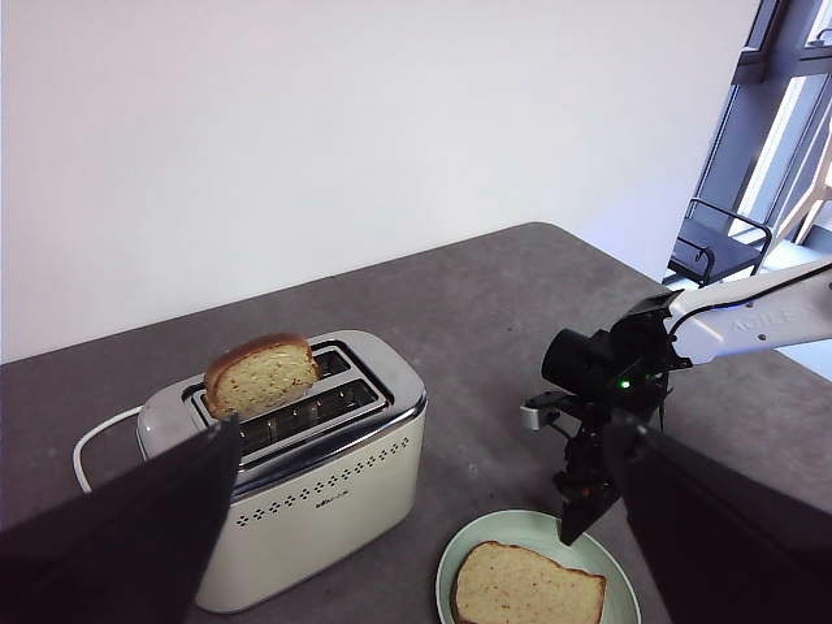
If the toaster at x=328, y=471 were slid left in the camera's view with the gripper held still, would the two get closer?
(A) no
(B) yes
(A)
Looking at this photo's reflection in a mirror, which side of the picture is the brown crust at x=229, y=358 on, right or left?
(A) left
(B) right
(B)
